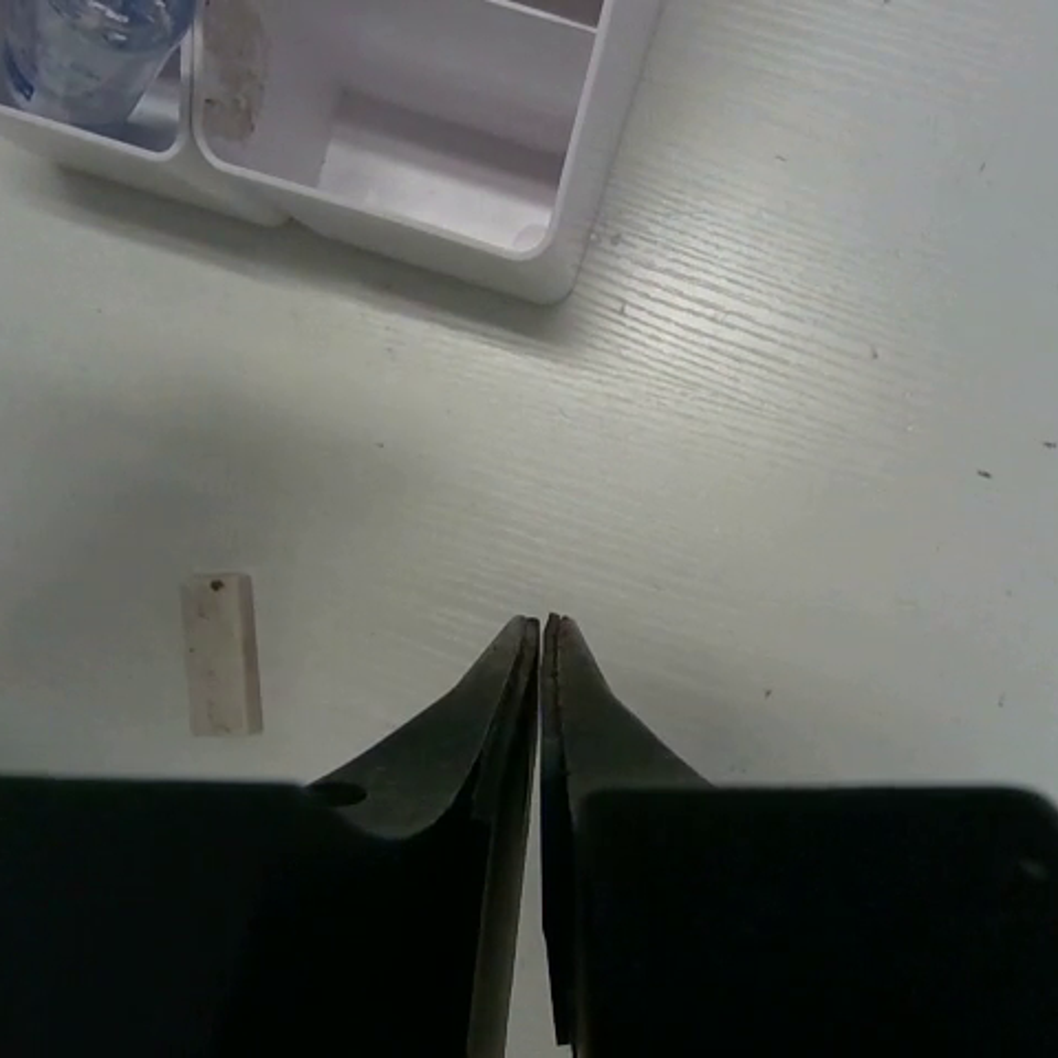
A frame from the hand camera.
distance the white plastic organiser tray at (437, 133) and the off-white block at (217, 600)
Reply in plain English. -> The actual distance between the white plastic organiser tray at (437, 133) and the off-white block at (217, 600) is close to 16.9 cm.
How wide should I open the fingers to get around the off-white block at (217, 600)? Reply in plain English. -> For the off-white block at (217, 600), the width is 2.4 cm.
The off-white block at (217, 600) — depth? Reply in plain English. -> By my estimate, the off-white block at (217, 600) is 28.7 cm from the camera.
